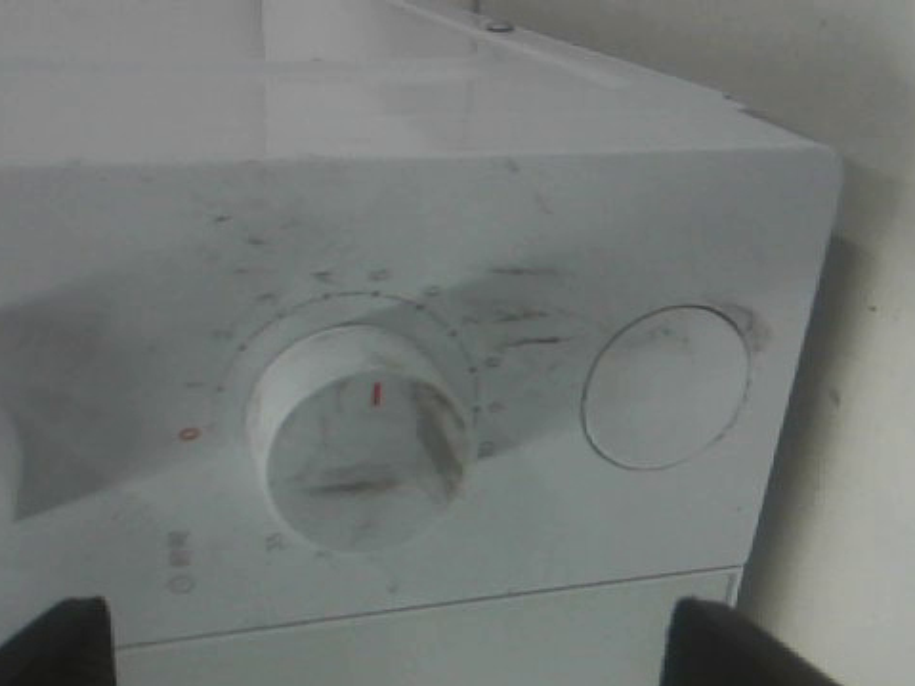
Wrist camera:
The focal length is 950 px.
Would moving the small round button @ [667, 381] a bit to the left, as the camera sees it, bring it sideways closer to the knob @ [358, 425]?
Yes.
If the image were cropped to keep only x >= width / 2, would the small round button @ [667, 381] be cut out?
No.
